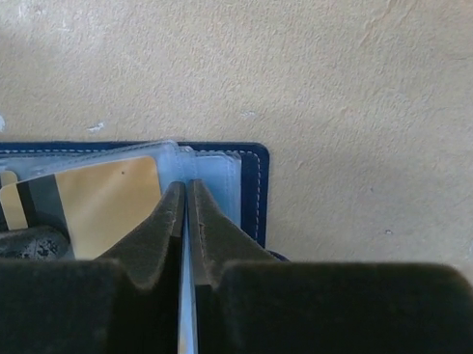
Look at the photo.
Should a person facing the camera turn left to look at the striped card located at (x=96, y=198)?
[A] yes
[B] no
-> B
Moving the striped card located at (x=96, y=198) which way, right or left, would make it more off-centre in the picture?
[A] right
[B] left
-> B
